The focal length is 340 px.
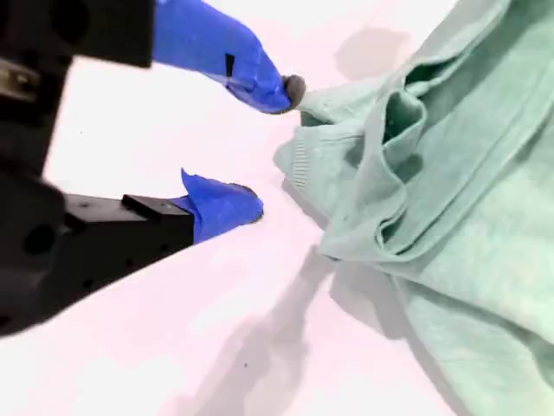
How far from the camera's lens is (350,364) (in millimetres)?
166

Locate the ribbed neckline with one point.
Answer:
(302, 160)
